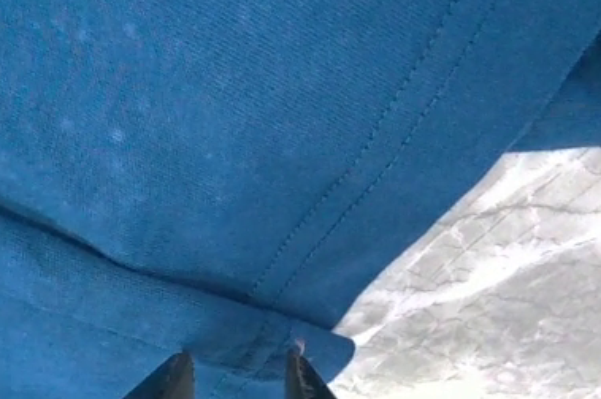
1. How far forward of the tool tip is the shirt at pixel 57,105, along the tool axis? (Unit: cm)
2.6
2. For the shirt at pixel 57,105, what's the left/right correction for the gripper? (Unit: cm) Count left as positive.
3.5
